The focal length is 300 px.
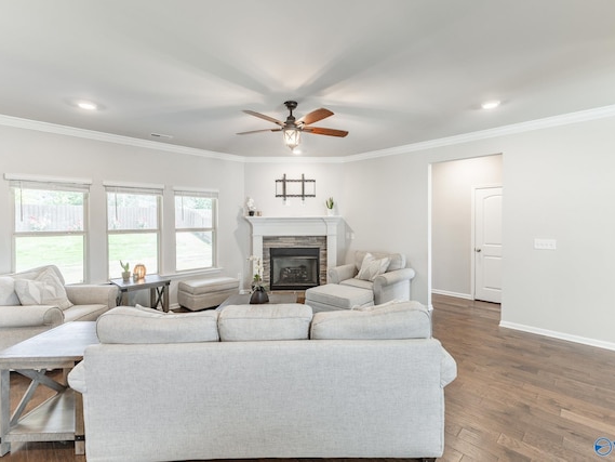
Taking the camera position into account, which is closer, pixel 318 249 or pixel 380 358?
pixel 380 358

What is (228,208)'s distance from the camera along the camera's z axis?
5716 millimetres

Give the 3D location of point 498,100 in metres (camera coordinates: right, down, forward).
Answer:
(1.99, -1.36, 3.07)

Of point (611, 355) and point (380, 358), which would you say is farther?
point (611, 355)

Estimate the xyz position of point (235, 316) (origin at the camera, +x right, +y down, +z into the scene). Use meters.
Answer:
(-0.43, 0.51, 1.79)

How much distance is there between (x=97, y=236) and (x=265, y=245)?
263cm

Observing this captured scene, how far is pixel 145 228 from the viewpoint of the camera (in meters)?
4.82

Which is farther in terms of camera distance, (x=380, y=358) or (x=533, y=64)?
(x=533, y=64)

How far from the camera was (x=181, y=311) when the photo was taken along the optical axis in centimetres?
497

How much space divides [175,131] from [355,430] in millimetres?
4131

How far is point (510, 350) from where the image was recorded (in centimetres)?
338

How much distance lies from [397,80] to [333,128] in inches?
56.4

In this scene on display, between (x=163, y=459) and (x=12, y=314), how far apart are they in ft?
7.23

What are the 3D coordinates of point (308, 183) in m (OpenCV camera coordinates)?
(0.03, -0.93, 5.92)

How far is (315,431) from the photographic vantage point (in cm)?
171

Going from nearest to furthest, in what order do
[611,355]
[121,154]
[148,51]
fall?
[148,51]
[611,355]
[121,154]

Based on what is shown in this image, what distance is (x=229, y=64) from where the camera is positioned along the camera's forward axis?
2.40 metres

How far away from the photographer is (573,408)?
2.29 metres

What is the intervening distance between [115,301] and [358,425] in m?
3.34

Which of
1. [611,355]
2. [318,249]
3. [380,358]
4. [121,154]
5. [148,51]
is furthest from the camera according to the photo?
[318,249]

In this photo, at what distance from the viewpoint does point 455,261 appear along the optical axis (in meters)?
5.78

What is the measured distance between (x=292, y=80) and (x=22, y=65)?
7.02 feet

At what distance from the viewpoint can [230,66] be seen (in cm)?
244
